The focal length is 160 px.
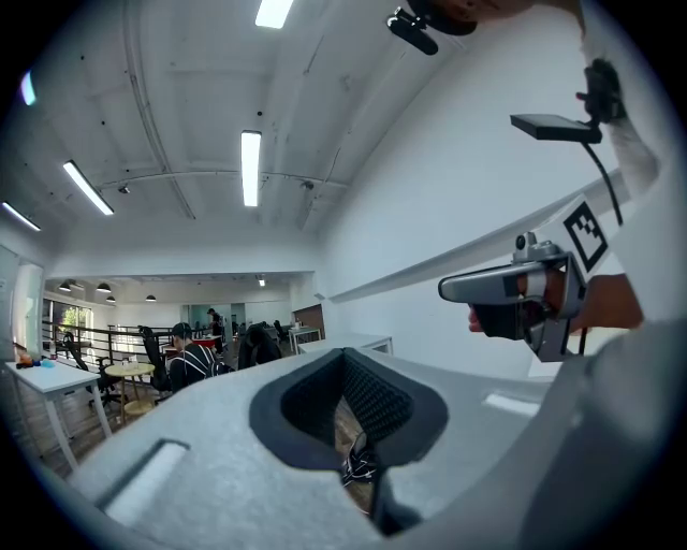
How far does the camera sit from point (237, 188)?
95.57 inches

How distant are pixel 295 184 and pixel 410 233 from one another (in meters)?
2.12

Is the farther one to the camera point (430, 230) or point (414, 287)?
point (414, 287)

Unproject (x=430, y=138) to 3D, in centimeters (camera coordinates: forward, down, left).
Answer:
(112.9, -123.2, -81.3)

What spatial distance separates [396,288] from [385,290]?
0.609ft

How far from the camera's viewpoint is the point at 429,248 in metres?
1.30

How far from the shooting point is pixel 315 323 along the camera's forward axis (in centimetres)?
467.8

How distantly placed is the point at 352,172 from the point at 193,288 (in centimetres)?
594.4

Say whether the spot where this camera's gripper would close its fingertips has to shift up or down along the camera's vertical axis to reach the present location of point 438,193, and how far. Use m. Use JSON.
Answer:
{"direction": "up", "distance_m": 0.711}

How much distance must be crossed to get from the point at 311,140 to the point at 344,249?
5.565 feet

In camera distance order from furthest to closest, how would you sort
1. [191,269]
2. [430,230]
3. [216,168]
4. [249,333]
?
[191,269], [216,168], [430,230], [249,333]

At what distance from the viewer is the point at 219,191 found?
2.37 meters

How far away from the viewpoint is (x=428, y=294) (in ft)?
4.79

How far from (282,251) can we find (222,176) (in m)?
1.86

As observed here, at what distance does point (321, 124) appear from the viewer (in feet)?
5.18

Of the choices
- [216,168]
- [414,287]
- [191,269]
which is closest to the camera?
[414,287]

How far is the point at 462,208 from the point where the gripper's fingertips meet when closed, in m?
1.38

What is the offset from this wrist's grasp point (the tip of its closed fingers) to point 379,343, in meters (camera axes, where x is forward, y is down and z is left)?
(1.756, 0.829, -0.443)

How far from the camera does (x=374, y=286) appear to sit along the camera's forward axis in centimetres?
220.9

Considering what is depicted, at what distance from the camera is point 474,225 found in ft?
3.11

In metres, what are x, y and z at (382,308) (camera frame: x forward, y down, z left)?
(2.073, 0.494, -0.528)

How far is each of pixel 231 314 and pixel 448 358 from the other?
6.15 m

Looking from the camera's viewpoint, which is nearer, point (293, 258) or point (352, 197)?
point (352, 197)

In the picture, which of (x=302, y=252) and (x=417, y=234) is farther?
(x=302, y=252)

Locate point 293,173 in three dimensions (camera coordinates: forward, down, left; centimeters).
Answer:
(226.2, -154.1, 77.0)

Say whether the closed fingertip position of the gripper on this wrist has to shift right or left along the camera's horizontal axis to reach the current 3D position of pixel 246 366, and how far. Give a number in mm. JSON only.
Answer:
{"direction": "left", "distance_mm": 664}

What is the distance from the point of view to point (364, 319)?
2440mm
